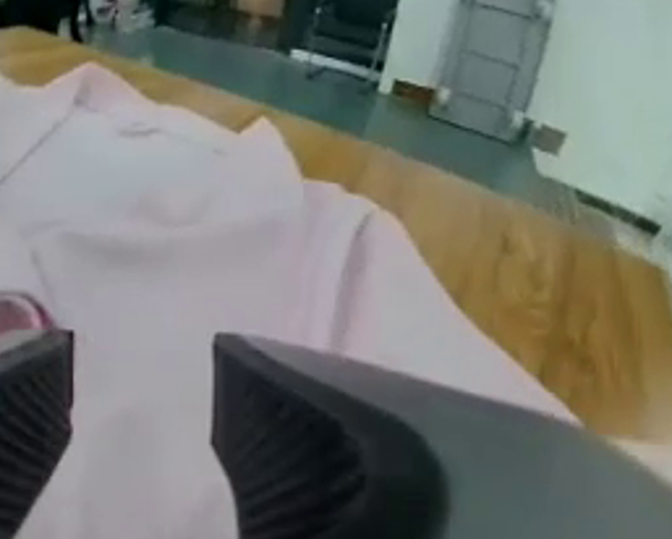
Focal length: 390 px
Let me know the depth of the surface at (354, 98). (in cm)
Maybe 294 cm.
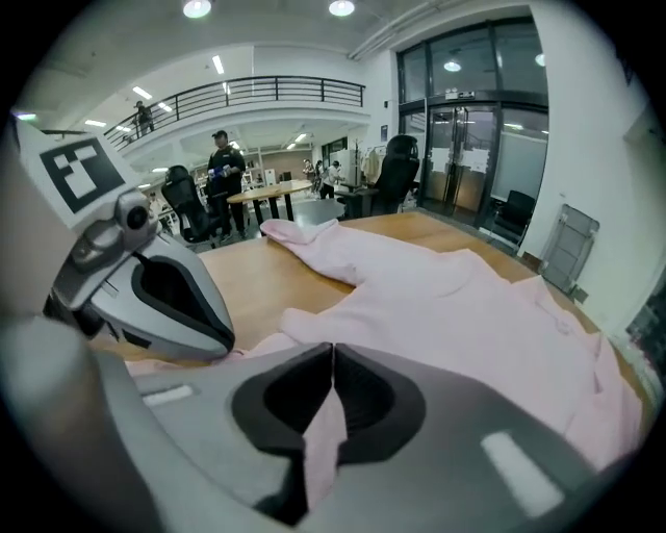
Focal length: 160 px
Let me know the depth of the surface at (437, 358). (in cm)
Maybe 11 cm.
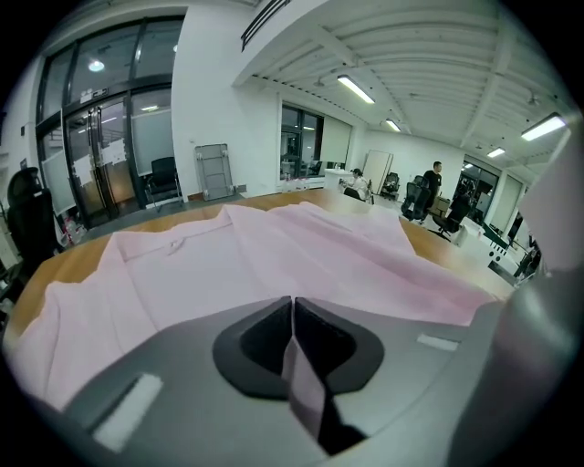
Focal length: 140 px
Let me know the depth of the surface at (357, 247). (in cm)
Maybe 17 cm.
